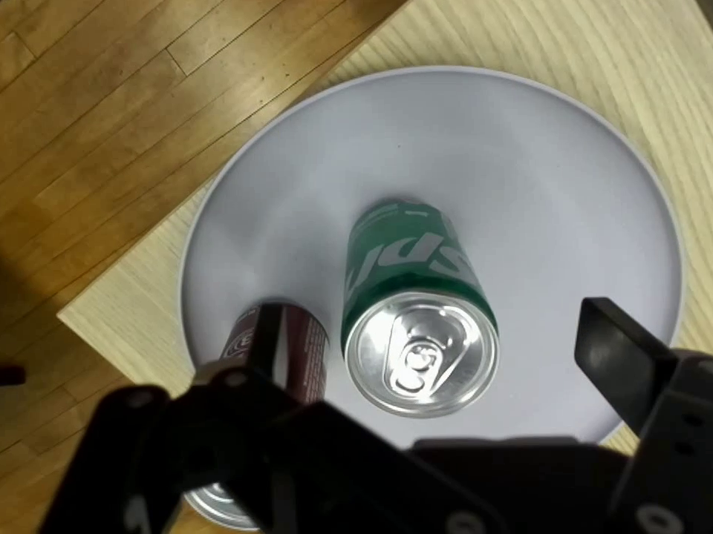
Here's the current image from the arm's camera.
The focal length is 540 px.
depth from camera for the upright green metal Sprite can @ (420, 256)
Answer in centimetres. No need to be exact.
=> Approx. 20 centimetres
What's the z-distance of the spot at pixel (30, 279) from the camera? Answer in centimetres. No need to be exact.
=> Approx. 111 centimetres
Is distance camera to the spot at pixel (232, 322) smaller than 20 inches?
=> Yes
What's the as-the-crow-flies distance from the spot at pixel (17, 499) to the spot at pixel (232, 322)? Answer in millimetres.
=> Approx. 1451 millimetres
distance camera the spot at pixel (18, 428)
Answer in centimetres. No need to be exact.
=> Approx. 127 centimetres
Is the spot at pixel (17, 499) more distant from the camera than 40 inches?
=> Yes
